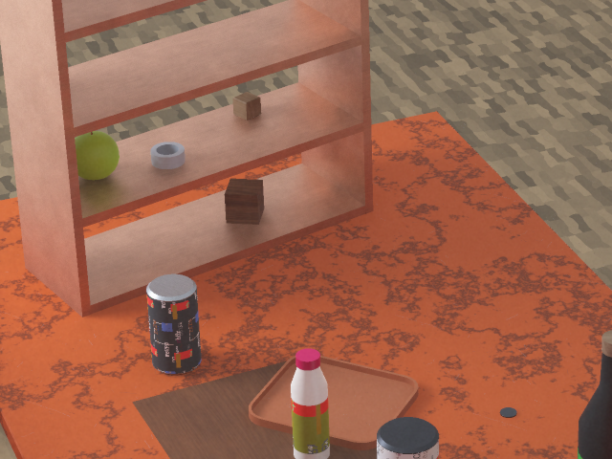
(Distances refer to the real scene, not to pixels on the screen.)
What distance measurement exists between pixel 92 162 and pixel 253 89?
2.333 metres

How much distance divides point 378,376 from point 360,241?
363mm

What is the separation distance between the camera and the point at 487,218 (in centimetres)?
336.8

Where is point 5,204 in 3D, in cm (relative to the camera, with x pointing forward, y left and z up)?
(345.6, 45.6, 3.8)

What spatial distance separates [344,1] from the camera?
3257 mm

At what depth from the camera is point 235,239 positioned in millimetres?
3310

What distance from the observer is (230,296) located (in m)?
3.199

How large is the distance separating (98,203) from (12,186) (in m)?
1.982

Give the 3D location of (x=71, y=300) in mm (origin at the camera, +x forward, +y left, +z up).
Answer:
(3180, 327, -99)

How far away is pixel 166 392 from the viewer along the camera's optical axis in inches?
117.89

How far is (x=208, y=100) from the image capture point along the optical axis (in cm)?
541.9

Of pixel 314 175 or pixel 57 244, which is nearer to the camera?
pixel 57 244

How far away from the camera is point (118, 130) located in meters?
5.301

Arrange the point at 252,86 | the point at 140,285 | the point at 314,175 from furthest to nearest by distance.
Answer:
the point at 252,86, the point at 314,175, the point at 140,285

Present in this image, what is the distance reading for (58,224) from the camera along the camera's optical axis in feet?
10.282

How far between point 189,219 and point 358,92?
0.315 meters

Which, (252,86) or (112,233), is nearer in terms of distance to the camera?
(112,233)
